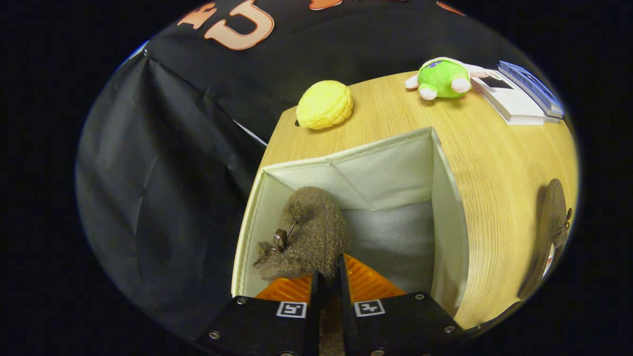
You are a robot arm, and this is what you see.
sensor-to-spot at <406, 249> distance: 20 cm
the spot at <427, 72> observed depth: 25 cm
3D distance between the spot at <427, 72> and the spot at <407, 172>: 32 cm
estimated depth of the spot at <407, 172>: 16 cm
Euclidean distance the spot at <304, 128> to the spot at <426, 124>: 38 cm
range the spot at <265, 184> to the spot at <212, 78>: 82 cm
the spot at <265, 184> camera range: 20 cm
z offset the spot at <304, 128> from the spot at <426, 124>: 25 cm
